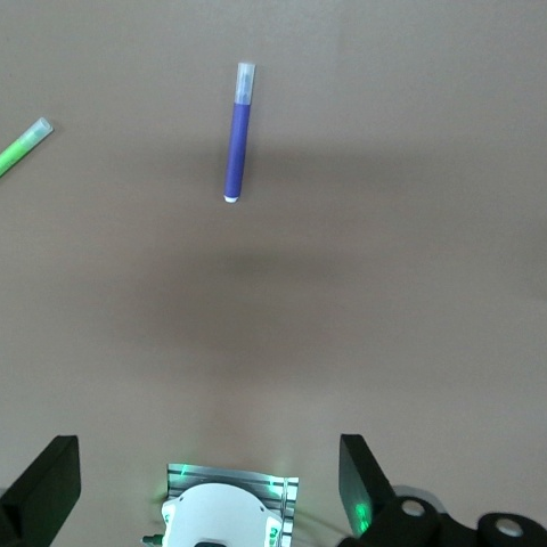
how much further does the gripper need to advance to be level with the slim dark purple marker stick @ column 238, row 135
Approx. 279 mm.
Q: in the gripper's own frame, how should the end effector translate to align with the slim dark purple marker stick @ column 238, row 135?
10 mm to the right and 177 mm up to line up with the slim dark purple marker stick @ column 238, row 135.
